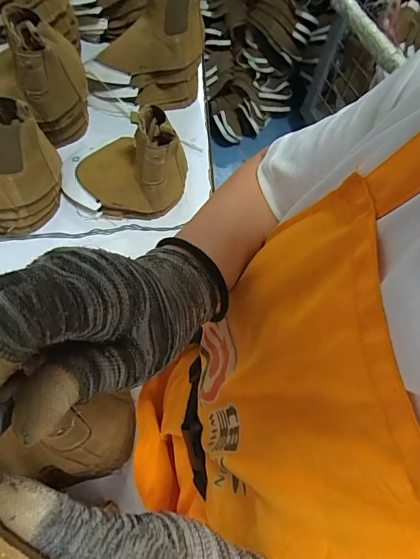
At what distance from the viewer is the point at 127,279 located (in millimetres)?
175

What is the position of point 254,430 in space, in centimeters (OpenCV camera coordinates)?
(2.9, 9.9, 25.5)

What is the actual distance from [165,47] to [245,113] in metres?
1.240

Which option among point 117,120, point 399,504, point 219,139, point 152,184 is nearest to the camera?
point 399,504

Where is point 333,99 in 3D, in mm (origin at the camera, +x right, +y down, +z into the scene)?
(553, -808, 1746)

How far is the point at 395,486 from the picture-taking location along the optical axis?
17.3cm

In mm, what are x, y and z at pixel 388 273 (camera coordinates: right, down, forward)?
(90, -3, 196)

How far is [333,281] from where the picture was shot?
22.1 cm

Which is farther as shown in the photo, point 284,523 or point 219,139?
point 219,139

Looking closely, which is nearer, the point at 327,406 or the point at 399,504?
the point at 399,504

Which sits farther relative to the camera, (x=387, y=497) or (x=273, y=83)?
(x=273, y=83)

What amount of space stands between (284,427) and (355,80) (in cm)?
156.2

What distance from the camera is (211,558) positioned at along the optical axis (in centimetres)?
16.8

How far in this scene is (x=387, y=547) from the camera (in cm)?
17.2

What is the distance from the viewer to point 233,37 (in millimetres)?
1892

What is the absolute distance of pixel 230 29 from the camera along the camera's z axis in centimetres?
185.8

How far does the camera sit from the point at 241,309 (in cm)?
28.3

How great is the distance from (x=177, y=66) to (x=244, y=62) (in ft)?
4.314

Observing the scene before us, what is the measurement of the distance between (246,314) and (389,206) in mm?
116

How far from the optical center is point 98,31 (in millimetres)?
950

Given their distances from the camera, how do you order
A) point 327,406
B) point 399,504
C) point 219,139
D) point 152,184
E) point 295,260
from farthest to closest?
1. point 219,139
2. point 152,184
3. point 295,260
4. point 327,406
5. point 399,504

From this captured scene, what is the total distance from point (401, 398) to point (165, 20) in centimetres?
80.2

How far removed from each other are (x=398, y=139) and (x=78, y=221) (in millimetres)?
641
